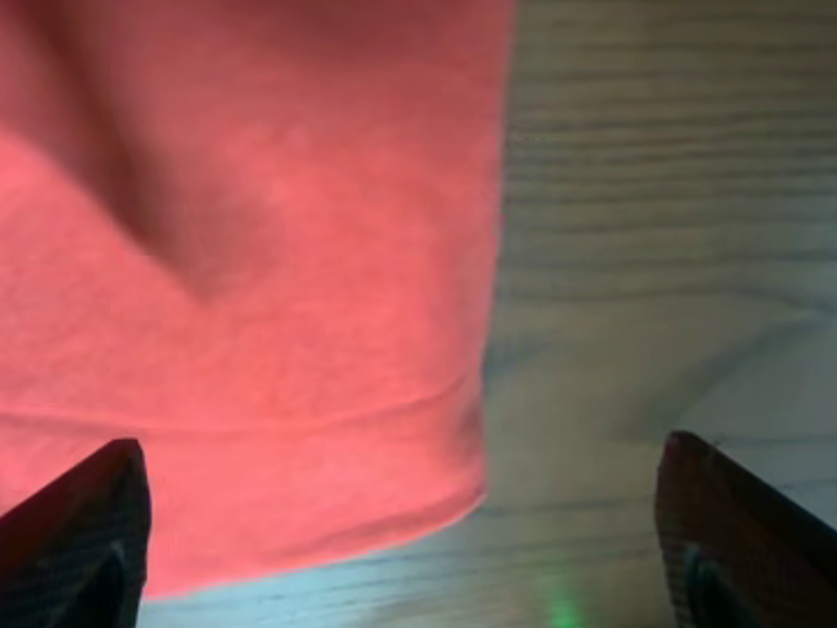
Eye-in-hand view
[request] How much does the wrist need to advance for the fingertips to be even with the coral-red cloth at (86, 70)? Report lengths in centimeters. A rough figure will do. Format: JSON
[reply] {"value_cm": 3}
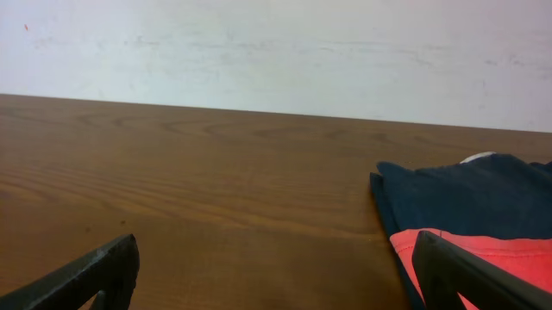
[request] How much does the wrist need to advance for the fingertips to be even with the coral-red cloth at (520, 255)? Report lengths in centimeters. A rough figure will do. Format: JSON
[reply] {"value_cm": 13}
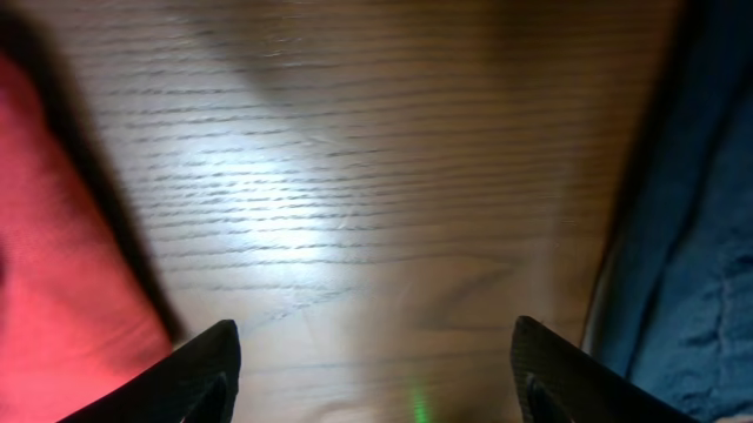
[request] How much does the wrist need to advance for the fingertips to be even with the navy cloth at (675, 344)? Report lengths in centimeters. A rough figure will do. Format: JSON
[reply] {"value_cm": 10}
